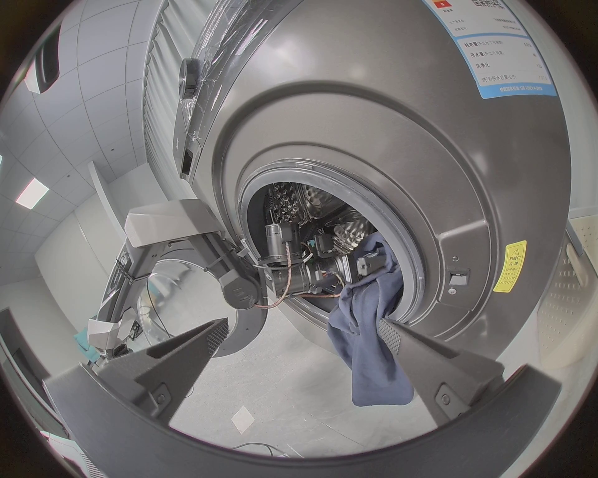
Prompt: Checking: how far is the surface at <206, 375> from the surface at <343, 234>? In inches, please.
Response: Approx. 40.5 in

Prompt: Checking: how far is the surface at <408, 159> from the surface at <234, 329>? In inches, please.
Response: Approx. 20.6 in

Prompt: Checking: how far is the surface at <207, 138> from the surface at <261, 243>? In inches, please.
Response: Approx. 8.8 in

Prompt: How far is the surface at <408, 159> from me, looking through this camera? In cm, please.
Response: Approx. 9.0 cm

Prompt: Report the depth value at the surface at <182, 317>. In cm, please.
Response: Approx. 37.7 cm

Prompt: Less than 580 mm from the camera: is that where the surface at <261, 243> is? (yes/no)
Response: Yes

